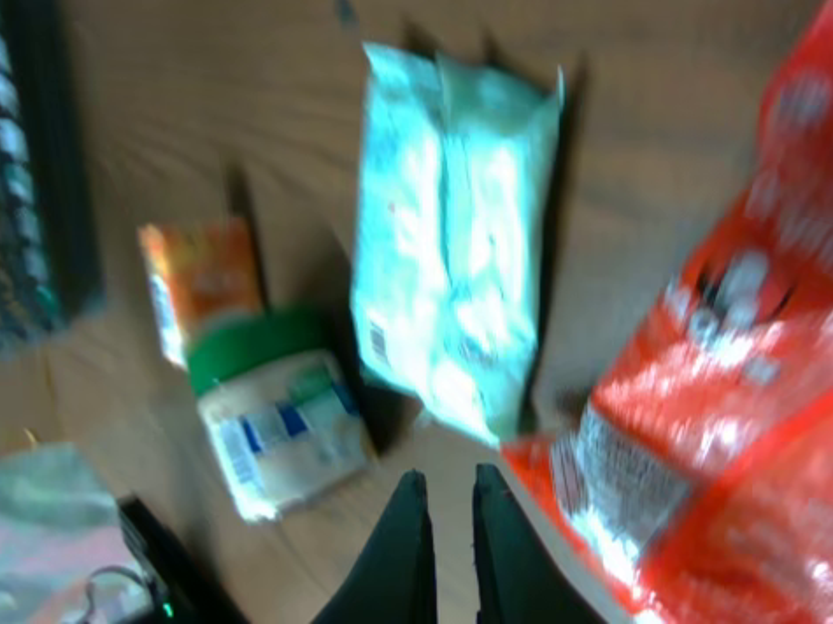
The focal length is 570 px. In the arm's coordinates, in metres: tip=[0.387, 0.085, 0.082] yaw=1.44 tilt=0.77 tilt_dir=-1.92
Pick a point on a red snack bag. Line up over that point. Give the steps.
Red snack bag: at (772, 482)
Spot straight below the gripper: (618, 398)
Error right in the image ≈ 0.035 m
Error up in the image ≈ -0.008 m
Image right, in the arm's axes = (cos(yaw), sin(yaw)) = (cos(1.44), sin(1.44)) = (0.130, 0.991)
Image up, in the arm's axes = (-sin(yaw), cos(yaw)) = (-0.991, 0.130)
Move = error right × image right + error up × image up = 0.035 × (0.130, 0.991) + (-0.008) × (-0.991, 0.130) = (0.012, 0.034) m
Target = tip + move = (0.387, 0.085) + (0.012, 0.034) = (0.399, 0.119) m
Distance to move = √(0.012² + 0.034²) = 0.036 m
Lined up to begin with (within 0.02 m)? 0.036 ≥ 0.02, so no
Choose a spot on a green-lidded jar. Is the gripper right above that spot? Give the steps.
Green-lidded jar: at (277, 411)
Spot straight below the gripper: (618, 398)
Error right in the image ≈ -0.142 m
Error up in the image ≈ -0.048 m
Image right, in the arm's axes = (cos(yaw), sin(yaw)) = (cos(1.44), sin(1.44)) = (0.130, 0.991)
Image up, in the arm's axes = (-sin(yaw), cos(yaw)) = (-0.991, 0.130)
Move = error right × image right + error up × image up = -0.142 × (0.130, 0.991) + (-0.048) × (-0.991, 0.130) = (0.029, -0.147) m
Target = tip + move = (0.387, 0.085) + (0.029, -0.147) = (0.416, -0.062) m
Distance to move = √(0.029² + (-0.147)²) = 0.150 m
Lined up (within 0.02 m)? 0.150 ≥ 0.02, so no
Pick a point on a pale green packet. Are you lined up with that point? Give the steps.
Pale green packet: at (462, 123)
Spot straight below the gripper: (618, 398)
Error right in the image ≈ -0.064 m
Error up in the image ≈ 0.065 m
Image right, in the arm's axes = (cos(yaw), sin(yaw)) = (cos(1.44), sin(1.44)) = (0.130, 0.991)
Image up, in the arm's axes = (-sin(yaw), cos(yaw)) = (-0.991, 0.130)
Move = error right × image right + error up × image up = -0.064 × (0.130, 0.991) + 0.065 × (-0.991, 0.130) = (-0.073, -0.055) m
Target = tip + move = (0.387, 0.085) + (-0.073, -0.055) = (0.314, 0.030) m
Distance to move = √((-0.073)² + (-0.055)²) = 0.091 m
Lined up (within 0.02 m)? 0.091 ≥ 0.02, so no
